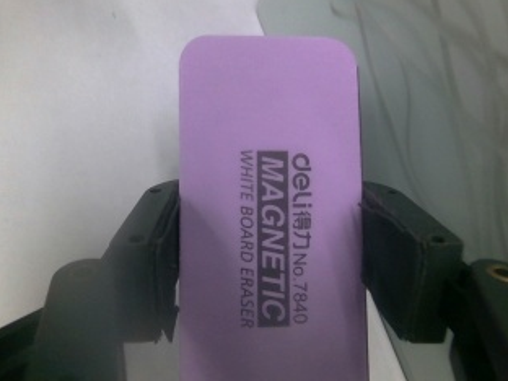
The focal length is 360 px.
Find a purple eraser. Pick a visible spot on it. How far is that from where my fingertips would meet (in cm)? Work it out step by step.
Where the fingertips would meet: at (265, 205), depth: about 11.2 cm
Purple eraser: at (274, 326), depth: about 8.1 cm
Ahead = object depth - fingertip depth = 8.1 - 11.2 = -3.1 cm
Right of the fingertips: about 0.0 cm
Down from the fingertips: about 2.6 cm
Total distance = sqrt(ahead^2 + right^2 + down^2) = sqrt((-3.1)^2 + 0.0^2 + 2.6^2) = 4.0 cm
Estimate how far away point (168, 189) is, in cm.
9.0
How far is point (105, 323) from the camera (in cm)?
5.4
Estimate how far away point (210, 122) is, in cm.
8.3
